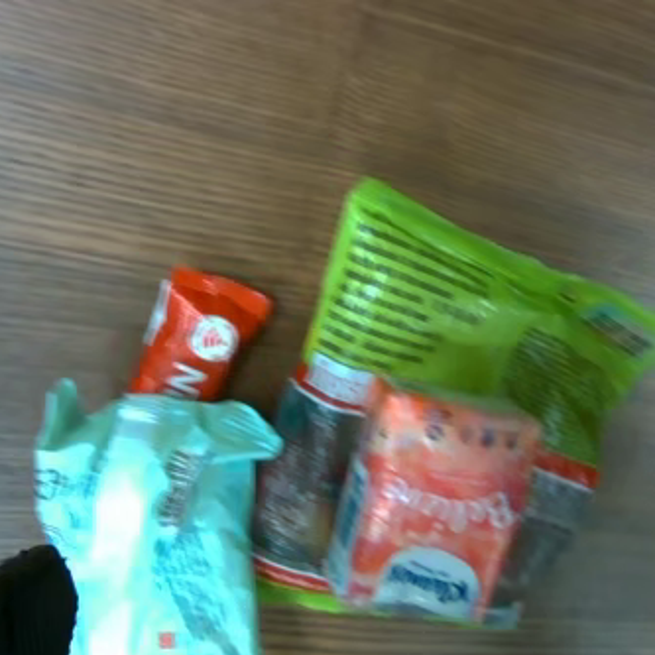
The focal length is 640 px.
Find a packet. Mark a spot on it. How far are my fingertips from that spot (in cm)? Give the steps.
Where the fingertips would meet: pixel (387, 581), depth ≈ 9.5 cm
Packet: pixel (144, 463), depth ≈ 17.9 cm
Forward = object depth - fingertip depth = 17.9 - 9.5 = 8.4 cm
Right of the fingertips ≈ -6.9 cm
Down from the fingertips ≈ -0.3 cm
Straight-line distance = sqrt(forward^2 + right^2 + down^2) = sqrt(8.4^2 + (-6.9)^2 + (-0.3)^2) = 10.9 cm
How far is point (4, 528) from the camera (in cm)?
22.0
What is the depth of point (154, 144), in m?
0.204
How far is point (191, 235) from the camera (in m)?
0.214
